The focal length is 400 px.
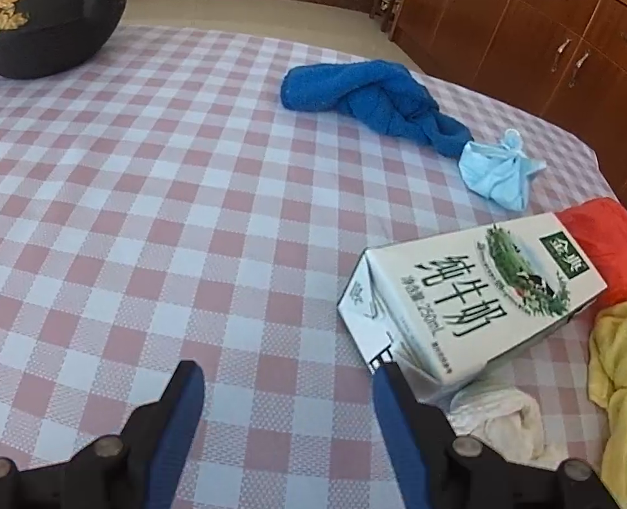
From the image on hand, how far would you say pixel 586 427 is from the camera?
0.148 m

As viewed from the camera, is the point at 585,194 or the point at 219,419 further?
the point at 585,194

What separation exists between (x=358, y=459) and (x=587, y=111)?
3.869 feet

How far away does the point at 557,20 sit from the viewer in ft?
2.946

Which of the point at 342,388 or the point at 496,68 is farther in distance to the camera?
the point at 496,68

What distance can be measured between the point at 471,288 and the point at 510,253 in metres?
0.037

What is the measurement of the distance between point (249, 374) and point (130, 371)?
43 millimetres

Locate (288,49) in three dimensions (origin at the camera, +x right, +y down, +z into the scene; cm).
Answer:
(-2.1, -19.6, 33.9)

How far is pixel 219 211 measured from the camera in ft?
0.603

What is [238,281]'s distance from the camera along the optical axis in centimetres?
16.1

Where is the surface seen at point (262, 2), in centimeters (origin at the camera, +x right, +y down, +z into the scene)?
(-26.5, -146.4, 193.9)

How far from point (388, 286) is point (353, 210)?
85mm

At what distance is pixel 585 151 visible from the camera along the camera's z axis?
381mm

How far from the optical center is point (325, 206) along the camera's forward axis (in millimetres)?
202

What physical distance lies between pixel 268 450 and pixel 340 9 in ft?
8.559

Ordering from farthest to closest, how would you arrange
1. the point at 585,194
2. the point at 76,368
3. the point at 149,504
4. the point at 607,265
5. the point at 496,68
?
the point at 496,68, the point at 585,194, the point at 607,265, the point at 76,368, the point at 149,504

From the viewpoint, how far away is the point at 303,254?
0.585ft

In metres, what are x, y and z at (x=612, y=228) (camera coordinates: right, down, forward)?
(0.171, -0.017, 0.177)

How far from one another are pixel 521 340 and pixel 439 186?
0.444ft

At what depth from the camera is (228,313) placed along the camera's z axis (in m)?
0.150

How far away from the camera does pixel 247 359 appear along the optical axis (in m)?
0.139

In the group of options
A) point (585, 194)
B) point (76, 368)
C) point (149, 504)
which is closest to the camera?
point (149, 504)
